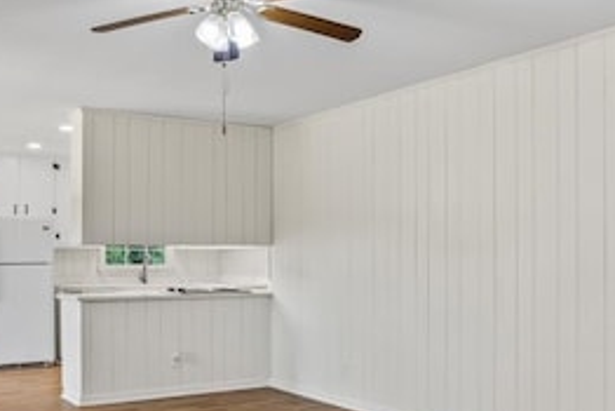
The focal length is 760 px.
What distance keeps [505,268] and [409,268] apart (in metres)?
0.96

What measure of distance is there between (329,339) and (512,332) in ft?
6.75

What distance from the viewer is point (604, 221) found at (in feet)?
14.0

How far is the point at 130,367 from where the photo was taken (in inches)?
254

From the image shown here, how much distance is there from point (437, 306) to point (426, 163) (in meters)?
1.04

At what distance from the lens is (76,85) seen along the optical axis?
552 cm

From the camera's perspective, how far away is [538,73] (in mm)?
4707

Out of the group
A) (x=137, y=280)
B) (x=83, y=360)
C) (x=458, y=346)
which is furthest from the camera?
(x=137, y=280)

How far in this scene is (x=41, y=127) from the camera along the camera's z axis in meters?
7.26

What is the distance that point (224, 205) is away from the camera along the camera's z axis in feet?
23.0

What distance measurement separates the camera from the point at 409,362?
560 cm

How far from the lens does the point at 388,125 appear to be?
19.5 ft

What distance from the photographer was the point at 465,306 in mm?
5129

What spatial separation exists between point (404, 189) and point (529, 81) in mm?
1337

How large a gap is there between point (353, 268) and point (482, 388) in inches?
65.2

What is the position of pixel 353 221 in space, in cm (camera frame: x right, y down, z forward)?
(38, 15, 628)

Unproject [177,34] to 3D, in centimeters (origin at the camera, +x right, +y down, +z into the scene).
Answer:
(-72, -93, 427)

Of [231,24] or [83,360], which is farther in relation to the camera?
[83,360]

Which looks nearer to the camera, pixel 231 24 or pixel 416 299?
pixel 231 24

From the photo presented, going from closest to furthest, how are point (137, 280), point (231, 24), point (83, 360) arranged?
point (231, 24) < point (83, 360) < point (137, 280)

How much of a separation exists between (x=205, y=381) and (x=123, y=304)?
1074mm

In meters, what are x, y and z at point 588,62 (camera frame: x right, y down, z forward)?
(1.60, -0.80, 4.41)

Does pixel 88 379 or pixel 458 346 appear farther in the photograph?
pixel 88 379
